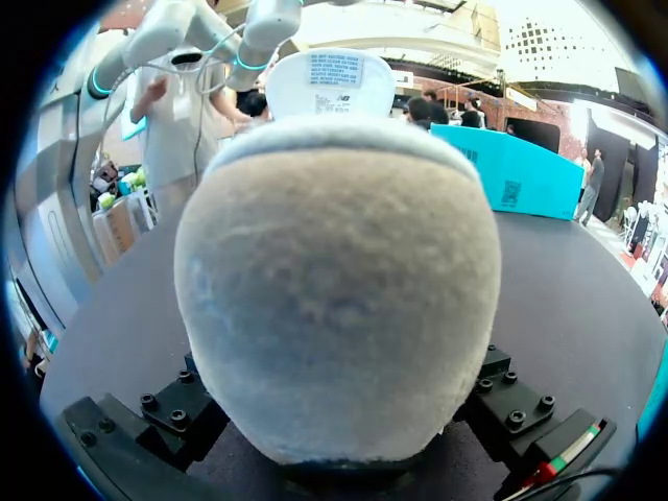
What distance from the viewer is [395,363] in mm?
37

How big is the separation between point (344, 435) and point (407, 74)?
7.069 meters

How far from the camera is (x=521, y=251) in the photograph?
0.217 meters

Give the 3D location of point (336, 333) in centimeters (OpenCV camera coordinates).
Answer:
(-0.2, 1.3, 3.6)

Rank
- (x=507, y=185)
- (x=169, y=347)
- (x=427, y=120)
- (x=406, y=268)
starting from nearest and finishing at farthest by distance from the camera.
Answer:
(x=406, y=268) → (x=169, y=347) → (x=507, y=185) → (x=427, y=120)

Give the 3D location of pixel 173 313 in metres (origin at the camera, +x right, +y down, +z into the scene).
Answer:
(-0.154, 0.050, 0.144)

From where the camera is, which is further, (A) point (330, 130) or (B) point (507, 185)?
(B) point (507, 185)

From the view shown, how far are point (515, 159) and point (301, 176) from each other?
0.400 m

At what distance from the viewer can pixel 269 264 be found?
0.035m

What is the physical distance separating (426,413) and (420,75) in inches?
274.05

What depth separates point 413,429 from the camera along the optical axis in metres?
0.041

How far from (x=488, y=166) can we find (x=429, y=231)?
0.397 meters

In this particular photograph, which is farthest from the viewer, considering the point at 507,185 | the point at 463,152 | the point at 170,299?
the point at 463,152

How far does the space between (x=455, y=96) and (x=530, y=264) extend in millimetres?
6876

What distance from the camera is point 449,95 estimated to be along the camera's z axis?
4.516 meters

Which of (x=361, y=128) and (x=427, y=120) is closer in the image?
(x=361, y=128)

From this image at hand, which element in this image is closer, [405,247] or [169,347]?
[405,247]

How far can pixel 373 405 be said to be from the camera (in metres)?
0.037

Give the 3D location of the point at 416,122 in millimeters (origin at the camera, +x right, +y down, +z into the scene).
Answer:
(589, -1155, 1576)

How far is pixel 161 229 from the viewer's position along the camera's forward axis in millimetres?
297

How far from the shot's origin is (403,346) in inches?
1.47

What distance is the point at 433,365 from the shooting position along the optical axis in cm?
3.9
